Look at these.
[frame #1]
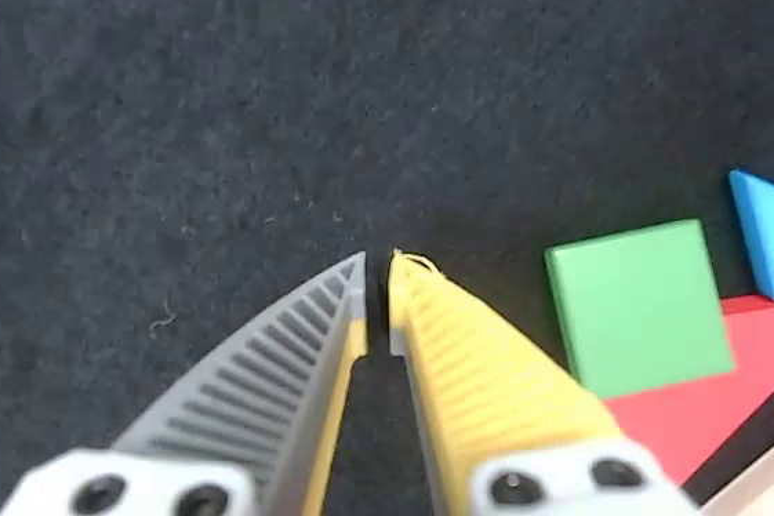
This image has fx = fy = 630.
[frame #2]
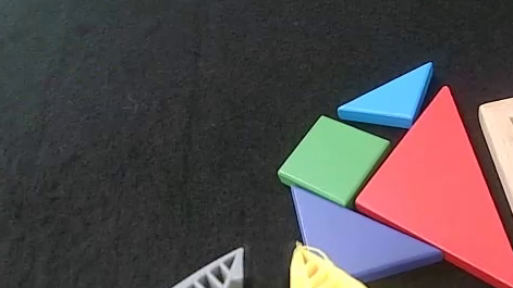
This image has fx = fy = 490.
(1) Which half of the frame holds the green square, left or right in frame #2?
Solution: Right
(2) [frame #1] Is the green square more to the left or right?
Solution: Right
